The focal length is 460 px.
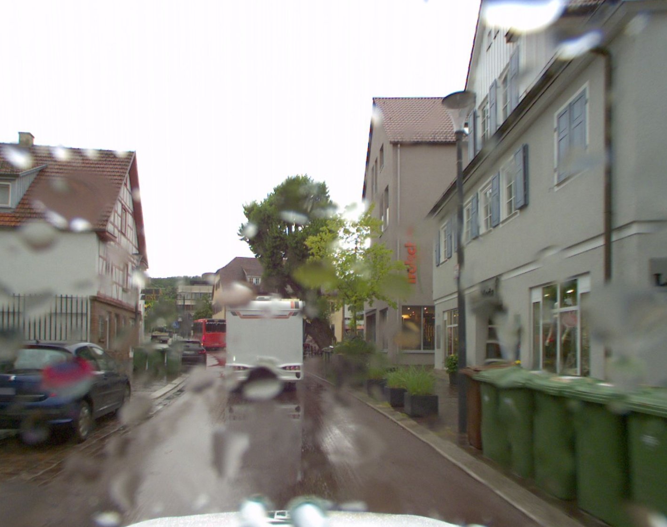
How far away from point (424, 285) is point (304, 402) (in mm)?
13295

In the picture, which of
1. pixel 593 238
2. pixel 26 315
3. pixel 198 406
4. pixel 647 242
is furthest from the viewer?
pixel 26 315

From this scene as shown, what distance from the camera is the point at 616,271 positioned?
7.82 metres

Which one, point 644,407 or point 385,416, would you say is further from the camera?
point 385,416

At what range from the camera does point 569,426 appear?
417cm

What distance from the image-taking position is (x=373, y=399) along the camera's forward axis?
10616mm

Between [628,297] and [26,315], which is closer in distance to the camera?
[628,297]

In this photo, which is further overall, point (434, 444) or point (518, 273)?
point (518, 273)

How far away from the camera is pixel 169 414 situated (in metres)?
8.47

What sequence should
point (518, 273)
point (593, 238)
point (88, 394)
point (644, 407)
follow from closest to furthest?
point (644, 407)
point (88, 394)
point (593, 238)
point (518, 273)

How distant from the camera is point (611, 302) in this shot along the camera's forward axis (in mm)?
7843

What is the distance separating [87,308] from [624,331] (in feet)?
58.3

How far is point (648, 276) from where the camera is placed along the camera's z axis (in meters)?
7.37

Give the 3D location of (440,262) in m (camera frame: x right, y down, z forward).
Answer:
(3.97, 0.06, 18.47)

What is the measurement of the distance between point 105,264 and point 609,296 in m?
18.7

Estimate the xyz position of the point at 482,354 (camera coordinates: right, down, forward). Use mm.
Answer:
(4372, 2754, 14078)

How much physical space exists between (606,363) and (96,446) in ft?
25.4

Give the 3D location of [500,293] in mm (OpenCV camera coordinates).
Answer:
(4234, 840, 12542)

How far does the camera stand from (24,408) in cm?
554

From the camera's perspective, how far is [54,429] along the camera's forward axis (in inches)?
226

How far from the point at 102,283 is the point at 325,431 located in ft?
51.1

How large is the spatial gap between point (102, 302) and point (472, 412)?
57.6 feet

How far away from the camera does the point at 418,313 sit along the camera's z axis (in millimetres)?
29337
